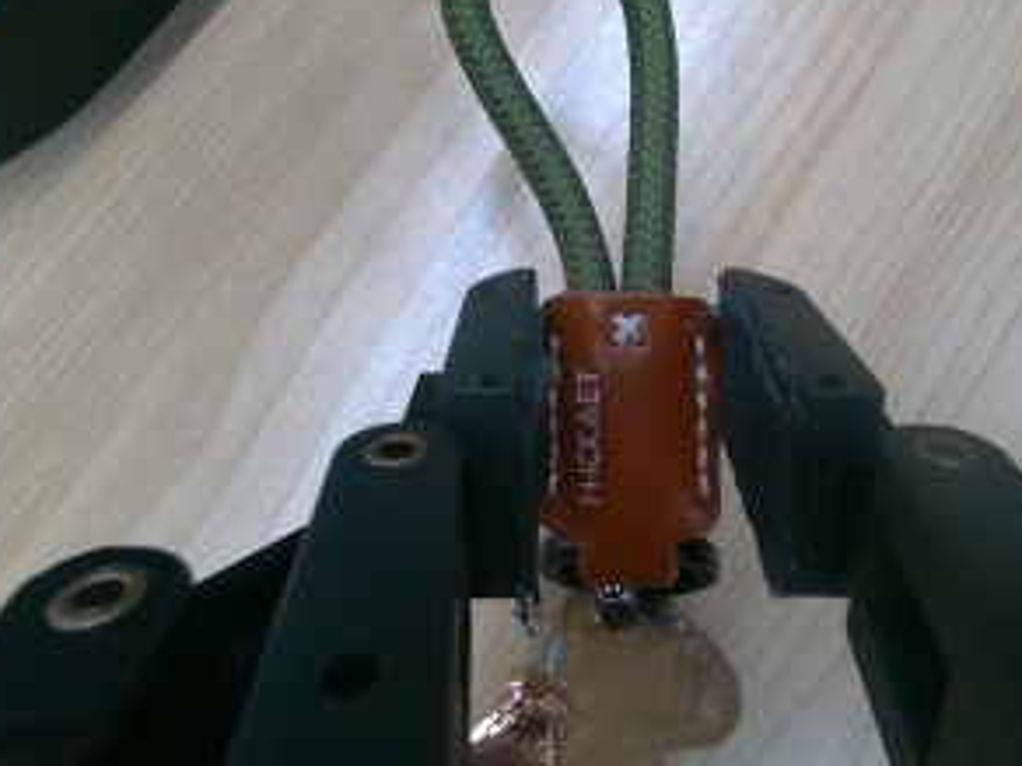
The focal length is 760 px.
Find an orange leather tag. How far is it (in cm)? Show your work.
Pixel: (628, 501)
Endpoints: (631, 295), (631, 585)
Apparent size = 585 - 295 = 290 px
Physical size ≈ 3.5 cm
Depth = focal length × physical size / apparent size = 760 × 3.5 / 290 = 9.2 cm
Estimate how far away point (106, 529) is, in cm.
14.4
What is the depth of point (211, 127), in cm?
15.7
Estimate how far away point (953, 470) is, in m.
0.073
